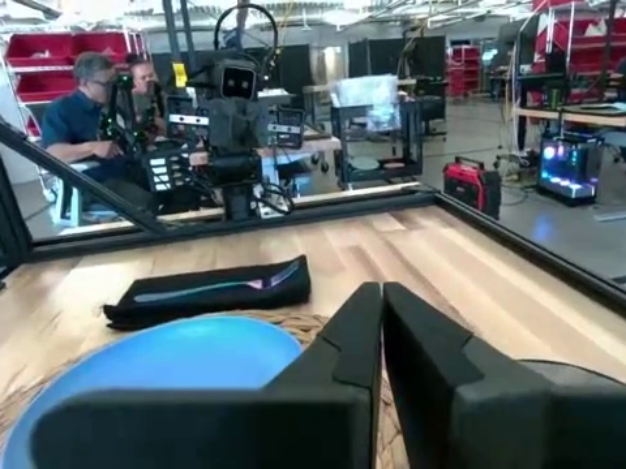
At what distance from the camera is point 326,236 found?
27.78 inches

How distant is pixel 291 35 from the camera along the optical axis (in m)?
3.489

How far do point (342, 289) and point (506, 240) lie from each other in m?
0.262

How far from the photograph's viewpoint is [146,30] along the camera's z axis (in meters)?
3.419

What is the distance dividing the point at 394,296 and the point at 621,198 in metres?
4.343

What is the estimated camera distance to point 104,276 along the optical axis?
2.084 feet

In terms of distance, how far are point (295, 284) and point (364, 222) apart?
0.284 meters

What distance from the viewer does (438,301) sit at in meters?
0.469

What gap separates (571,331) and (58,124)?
261.3cm

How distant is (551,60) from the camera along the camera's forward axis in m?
3.610

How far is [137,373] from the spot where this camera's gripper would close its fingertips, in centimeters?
32.3

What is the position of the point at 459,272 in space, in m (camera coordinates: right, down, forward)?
(0.187, 0.049, 0.529)

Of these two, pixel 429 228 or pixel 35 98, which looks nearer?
pixel 429 228

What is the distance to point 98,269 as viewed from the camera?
0.672 m

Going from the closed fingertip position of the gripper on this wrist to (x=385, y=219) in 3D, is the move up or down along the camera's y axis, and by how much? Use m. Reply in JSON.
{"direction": "up", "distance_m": 0.045}

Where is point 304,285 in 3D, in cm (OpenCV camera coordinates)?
(-0.9, 6.1, 51.0)

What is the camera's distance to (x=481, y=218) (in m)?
0.670

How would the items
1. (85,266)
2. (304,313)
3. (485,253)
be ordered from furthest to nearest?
1. (85,266)
2. (485,253)
3. (304,313)

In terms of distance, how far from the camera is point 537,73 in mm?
3640

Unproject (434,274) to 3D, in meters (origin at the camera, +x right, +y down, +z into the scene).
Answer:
(0.156, 0.051, 0.533)

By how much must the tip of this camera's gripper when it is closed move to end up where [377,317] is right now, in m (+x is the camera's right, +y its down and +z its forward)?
(-0.005, -0.002, -0.024)

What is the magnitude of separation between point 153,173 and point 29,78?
6.468 feet

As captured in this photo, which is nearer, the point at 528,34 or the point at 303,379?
the point at 303,379

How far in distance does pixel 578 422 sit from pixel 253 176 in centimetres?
74.2

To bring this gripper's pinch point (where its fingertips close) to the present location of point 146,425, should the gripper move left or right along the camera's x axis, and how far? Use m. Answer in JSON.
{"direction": "left", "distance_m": 0.031}

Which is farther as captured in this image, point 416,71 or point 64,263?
point 416,71

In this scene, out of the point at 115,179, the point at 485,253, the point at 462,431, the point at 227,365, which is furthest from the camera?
the point at 115,179
